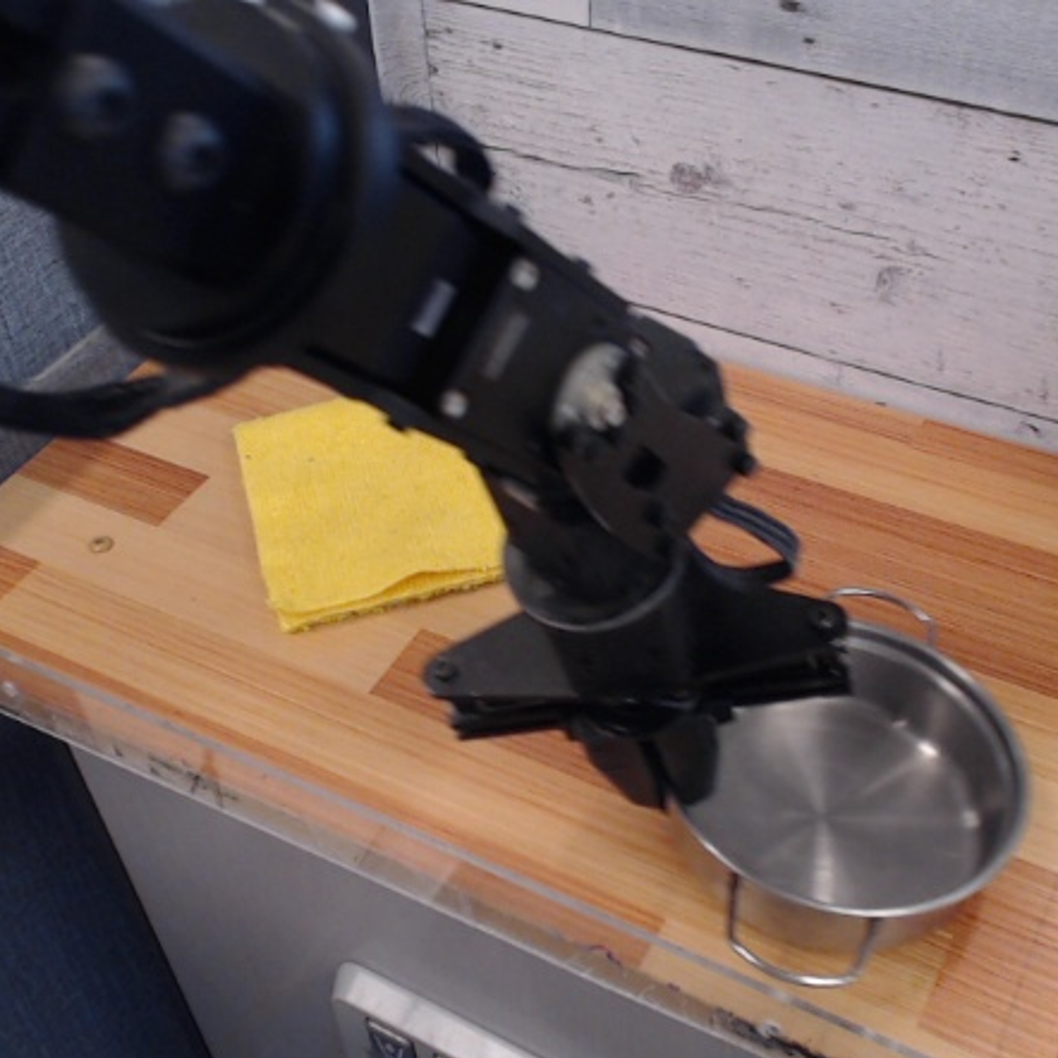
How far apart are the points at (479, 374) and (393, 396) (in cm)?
1.4
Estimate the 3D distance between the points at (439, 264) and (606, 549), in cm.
9.0
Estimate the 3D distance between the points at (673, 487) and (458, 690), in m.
0.097
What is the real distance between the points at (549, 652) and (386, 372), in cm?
14.7
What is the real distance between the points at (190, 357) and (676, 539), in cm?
12.9
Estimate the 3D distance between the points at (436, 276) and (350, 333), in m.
0.017
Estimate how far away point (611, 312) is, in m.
0.238
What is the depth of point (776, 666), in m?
0.355
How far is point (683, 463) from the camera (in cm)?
27.6
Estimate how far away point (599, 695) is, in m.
0.342
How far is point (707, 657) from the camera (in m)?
0.340
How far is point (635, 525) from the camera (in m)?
0.274
